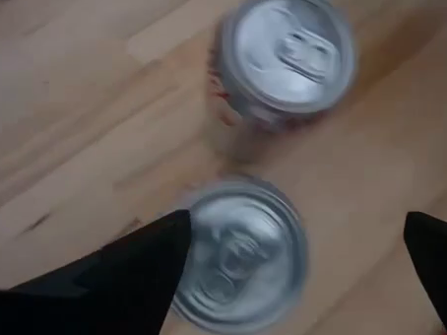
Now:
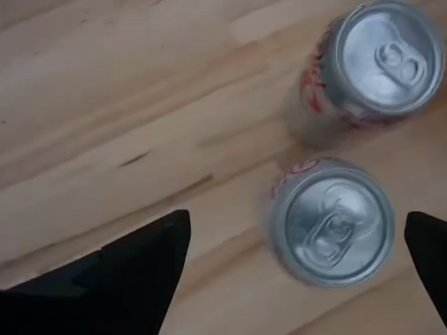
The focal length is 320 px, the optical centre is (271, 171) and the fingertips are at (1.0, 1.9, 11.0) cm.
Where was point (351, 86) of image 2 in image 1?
[254, 90]
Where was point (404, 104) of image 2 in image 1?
[321, 98]
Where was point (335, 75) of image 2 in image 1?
[234, 80]
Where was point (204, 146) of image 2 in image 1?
[122, 186]
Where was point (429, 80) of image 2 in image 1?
[343, 66]
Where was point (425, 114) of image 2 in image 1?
[351, 105]
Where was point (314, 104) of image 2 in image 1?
[224, 118]
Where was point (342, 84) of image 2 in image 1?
[243, 90]
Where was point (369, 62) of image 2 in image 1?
[271, 59]
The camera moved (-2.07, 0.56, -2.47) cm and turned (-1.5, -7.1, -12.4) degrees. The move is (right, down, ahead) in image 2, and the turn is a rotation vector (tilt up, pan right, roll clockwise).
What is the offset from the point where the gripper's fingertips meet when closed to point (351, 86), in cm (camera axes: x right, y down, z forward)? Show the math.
Same point in image 1: (254, 90)
Lens distortion: small
With the camera's turn undone = (254, 90) rotated by (1.5, 7.1, 12.4) degrees = (312, 83)
Disparity in x = 312 - 351 = -39 px
Pixels from centre = 312 - 271 = 41 px
Depth = (focal length * move right - pixels from centre * move ahead) / disparity = (320 * (-2.07) - 41 * (-2.47)) / (-39) = (-662.4 - (-101.27)) / (-39) = -561.13 / (-39) = 14.4 cm
Right of the camera = (x - centre x) * depth / focal length = (351 - 271) * 14.4 / 320 = 3.6 cm
Down from the camera = (y - centre y) * depth / focal length = (86 - 171) * 14.4 / 320 = -3.8 cm
Offset = (right, down, depth) - fingertips = (3.6, -3.8, 14.4) - (1.0, 1.9, 11.0) = (2.6, -5.7, 3.4) cm
Between the fingers? no
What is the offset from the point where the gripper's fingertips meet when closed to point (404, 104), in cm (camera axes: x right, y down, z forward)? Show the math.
Same point in image 1: (321, 98)
Lens distortion: small
With the camera's turn undone = (321, 98) rotated by (1.5, 7.1, 12.4) degrees = (379, 104)
Disparity in x = 379 - 404 = -25 px
Pixels from centre = 379 - 271 = 108 px
Depth = (focal length * move right - pixels from centre * move ahead) / disparity = (320 * (-2.07) - 108 * (-2.47)) / (-25) = (-662.4 - (-266.76)) / (-25) = -395.64 / (-25) = 15.8 cm
Right of the camera = (x - centre x) * depth / focal length = (404 - 271) * 15.8 / 320 = 6.6 cm
Down from the camera = (y - centre y) * depth / focal length = (104 - 171) * 15.8 / 320 = -3.3 cm
Offset = (right, down, depth) - fingertips = (6.6, -3.3, 15.8) - (1.0, 1.9, 11.0) = (5.6, -5.2, 4.8) cm
Between the fingers? no
